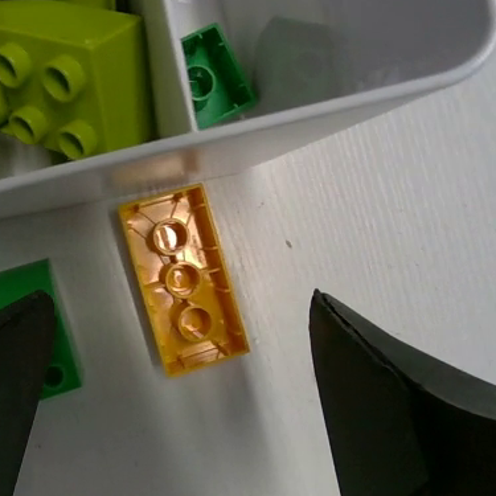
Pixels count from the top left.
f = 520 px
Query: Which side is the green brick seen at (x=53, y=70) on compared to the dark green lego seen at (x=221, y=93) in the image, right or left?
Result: left
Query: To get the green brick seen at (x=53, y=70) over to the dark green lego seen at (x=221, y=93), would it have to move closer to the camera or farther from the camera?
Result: farther
